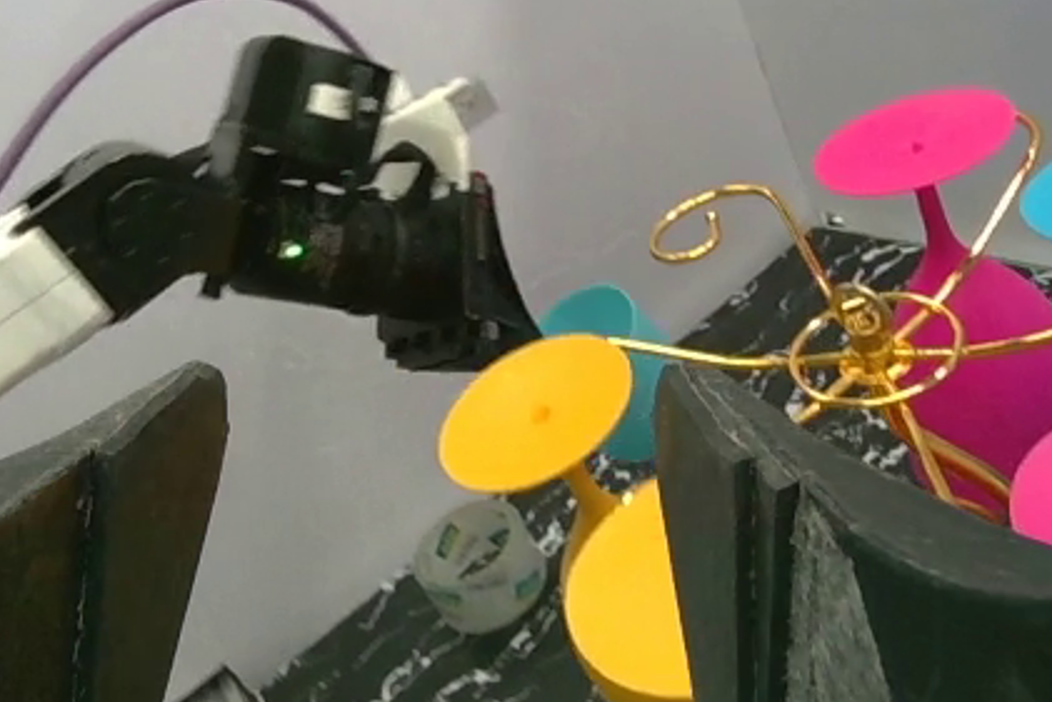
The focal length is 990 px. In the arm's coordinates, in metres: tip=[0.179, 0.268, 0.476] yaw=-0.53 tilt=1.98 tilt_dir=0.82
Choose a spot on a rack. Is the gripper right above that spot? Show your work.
Rack: at (863, 331)
Where the gripper would land: below the image
Offset right in the image ≈ 0.089 m
Offset up in the image ≈ 0.153 m
Image right, in the arm's axes = (cos(yaw), sin(yaw)) = (cos(-0.53), sin(-0.53)) = (0.863, -0.506)
Image up, in the arm's axes = (-sin(yaw), cos(yaw)) = (0.506, 0.863)
Move = offset right × image right + offset up × image up = 0.089 × (0.863, -0.506) + 0.153 × (0.506, 0.863) = (0.154, 0.087) m
Target = tip + move = (0.179, 0.268) + (0.154, 0.087) = (0.333, 0.355) m
Length of the move = √(0.154² + 0.087²) = 0.177 m
Lined up (within 0.02 m)? 0.177 ≥ 0.02, so no
